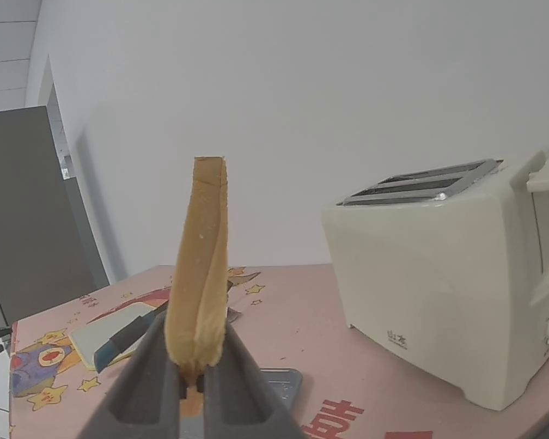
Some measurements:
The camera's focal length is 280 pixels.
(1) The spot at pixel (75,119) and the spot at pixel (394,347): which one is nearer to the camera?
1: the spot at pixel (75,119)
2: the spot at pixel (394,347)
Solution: 2
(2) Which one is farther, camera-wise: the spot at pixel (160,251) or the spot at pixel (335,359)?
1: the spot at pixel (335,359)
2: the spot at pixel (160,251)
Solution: 2
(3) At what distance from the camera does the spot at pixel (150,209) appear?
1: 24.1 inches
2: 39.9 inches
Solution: 2
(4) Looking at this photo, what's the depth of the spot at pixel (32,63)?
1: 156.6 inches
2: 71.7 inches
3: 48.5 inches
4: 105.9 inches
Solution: 2
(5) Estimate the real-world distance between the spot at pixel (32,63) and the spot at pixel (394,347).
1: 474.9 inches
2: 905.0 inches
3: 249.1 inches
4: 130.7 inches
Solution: 4
